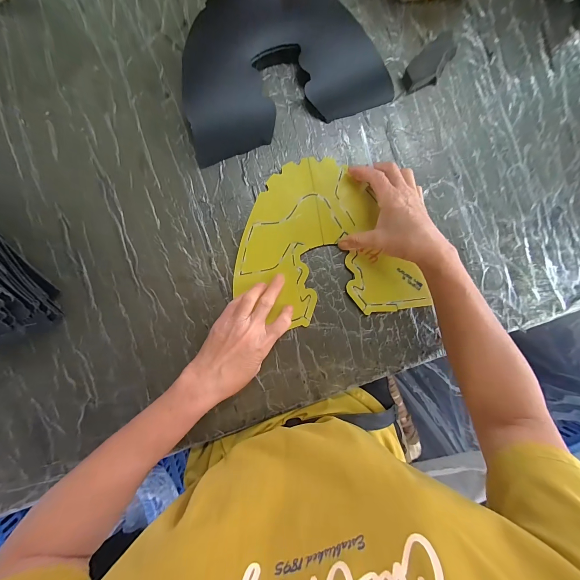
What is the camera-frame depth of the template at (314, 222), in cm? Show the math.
Opposite edges: (232, 295), (430, 295)
Real size parallel to the image plane ≈ 26.7 cm
Size in pixels = 430 - 232 = 198 px
Focal length ≈ 280 px
Distance from the camera = focal length * real size / size in pixels = 280 * 26.7 / 198 = 37.8 cm
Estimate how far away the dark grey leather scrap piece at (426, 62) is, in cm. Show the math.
Opposite edges: (454, 38), (405, 89)
Real size parallel to the image plane ≈ 9.5 cm
Size in pixels = sqrt((454 - 405)^2 + (89 - 38)^2) = 71 px
Distance from the camera = focal length * real size / size in pixels = 280 * 9.5 / 71 = 37.5 cm
